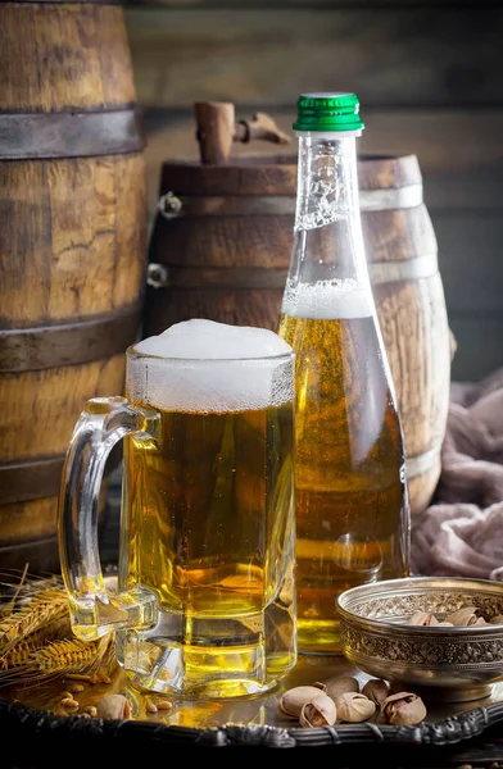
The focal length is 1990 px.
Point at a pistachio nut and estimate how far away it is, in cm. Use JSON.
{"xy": [297, 699], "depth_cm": 84.1}
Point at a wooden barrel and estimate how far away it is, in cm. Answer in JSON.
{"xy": [254, 258], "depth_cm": 109.8}
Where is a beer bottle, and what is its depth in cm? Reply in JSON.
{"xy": [340, 382], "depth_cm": 93.3}
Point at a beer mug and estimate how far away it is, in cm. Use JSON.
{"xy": [190, 512], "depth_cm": 84.5}
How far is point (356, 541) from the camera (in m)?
0.931
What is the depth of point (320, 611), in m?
0.934
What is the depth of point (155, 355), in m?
0.847
